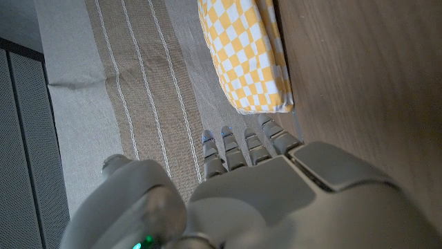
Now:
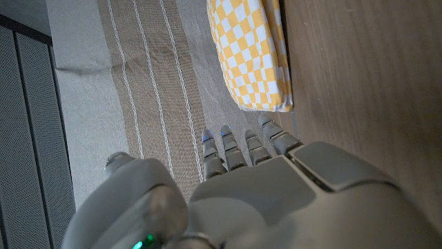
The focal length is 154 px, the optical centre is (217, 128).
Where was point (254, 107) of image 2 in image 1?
[253, 110]
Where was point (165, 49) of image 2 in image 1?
[159, 58]
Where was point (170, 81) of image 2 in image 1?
[166, 90]
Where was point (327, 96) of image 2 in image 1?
[332, 91]
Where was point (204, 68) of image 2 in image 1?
[199, 75]
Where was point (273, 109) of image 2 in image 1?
[273, 110]
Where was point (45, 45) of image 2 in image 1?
[40, 62]
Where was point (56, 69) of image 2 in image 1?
[49, 85]
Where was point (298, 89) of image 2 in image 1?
[298, 87]
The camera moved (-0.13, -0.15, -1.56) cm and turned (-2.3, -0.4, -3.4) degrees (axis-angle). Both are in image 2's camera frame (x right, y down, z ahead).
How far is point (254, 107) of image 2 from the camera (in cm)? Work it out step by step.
In image 1: (253, 110)
Lens distortion: small
Corrected for the turn = (253, 110) rotated by (2.3, 0.4, 3.4) degrees = (256, 106)
Disparity in x = 256 - 254 = 2 px, too small to triangulate
Estimated depth: about 32.9 cm
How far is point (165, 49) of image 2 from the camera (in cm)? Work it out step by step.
In image 1: (159, 58)
Lens distortion: small, but non-square pixels can throw off triangulation
Estimated depth: about 59.1 cm
